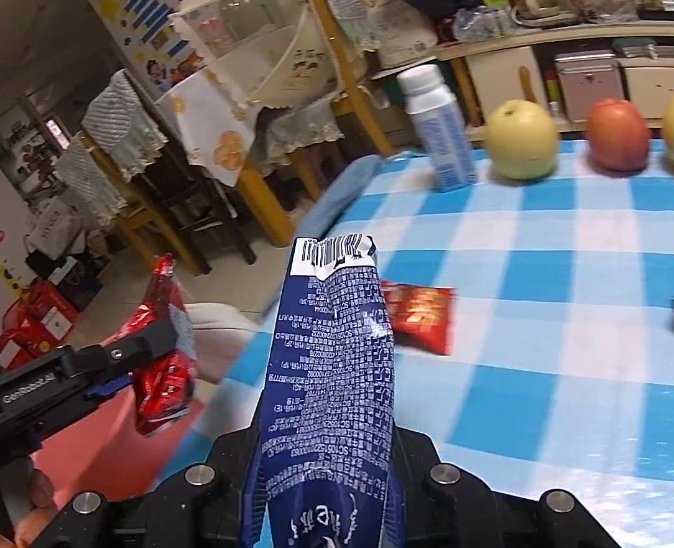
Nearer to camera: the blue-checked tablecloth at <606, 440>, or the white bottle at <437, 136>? the blue-checked tablecloth
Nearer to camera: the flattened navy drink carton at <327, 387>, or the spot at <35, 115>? the flattened navy drink carton at <327, 387>
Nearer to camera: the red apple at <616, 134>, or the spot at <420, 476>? the spot at <420, 476>
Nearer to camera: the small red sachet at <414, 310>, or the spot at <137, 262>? the small red sachet at <414, 310>
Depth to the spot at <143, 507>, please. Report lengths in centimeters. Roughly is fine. 6 cm
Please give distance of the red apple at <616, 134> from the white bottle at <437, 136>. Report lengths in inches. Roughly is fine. 7 in
